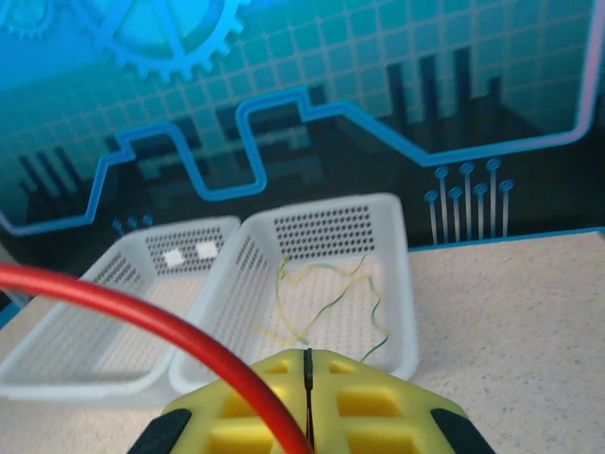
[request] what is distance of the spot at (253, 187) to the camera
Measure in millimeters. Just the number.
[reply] 635
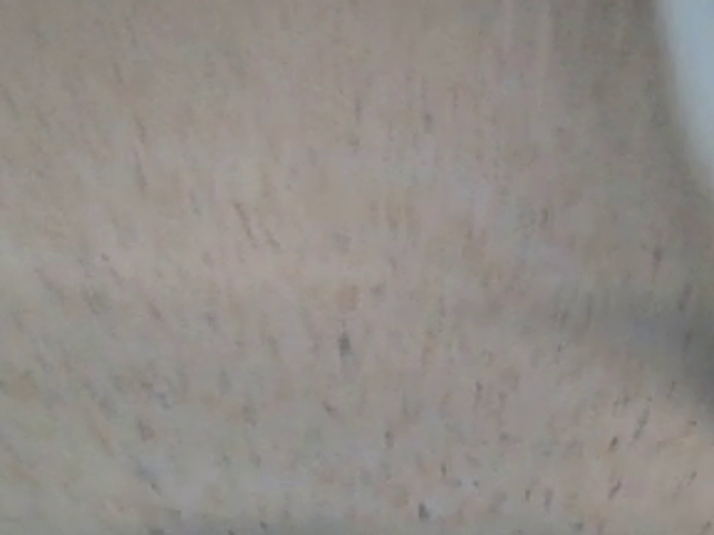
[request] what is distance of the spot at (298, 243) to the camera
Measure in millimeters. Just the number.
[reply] 291
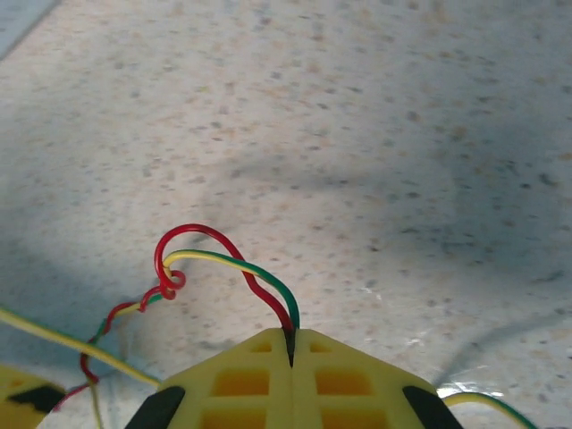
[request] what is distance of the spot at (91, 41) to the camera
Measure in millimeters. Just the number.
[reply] 173
